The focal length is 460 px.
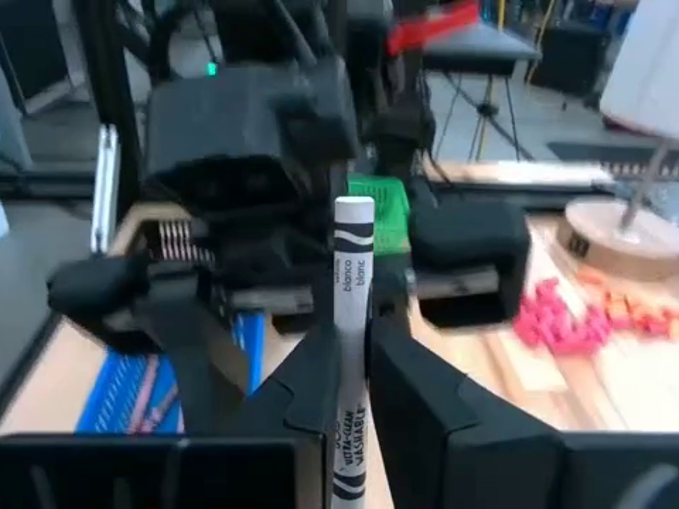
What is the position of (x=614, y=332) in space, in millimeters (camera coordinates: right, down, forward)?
(279, 80, 477)

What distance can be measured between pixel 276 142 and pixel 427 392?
0.09 m

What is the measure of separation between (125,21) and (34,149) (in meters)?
2.74

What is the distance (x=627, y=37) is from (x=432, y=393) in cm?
56.3

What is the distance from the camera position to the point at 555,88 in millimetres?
4070

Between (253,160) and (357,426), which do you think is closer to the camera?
(357,426)

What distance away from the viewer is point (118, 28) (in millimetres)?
500

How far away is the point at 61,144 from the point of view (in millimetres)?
2771

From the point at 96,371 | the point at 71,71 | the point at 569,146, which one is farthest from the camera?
the point at 71,71

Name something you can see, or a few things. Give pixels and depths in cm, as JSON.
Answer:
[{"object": "silvery white crayon", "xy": [352, 306], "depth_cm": 10.2}]

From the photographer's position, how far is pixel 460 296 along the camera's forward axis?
0.18 metres

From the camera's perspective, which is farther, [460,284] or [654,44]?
[654,44]

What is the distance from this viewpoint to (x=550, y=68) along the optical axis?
402.5cm

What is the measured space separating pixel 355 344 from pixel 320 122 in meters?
0.07

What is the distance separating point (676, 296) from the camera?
1.748 feet

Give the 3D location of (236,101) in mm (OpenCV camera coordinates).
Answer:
(-30, -44, 132)

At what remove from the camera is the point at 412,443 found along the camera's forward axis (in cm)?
7.7

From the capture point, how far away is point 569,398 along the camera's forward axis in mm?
403
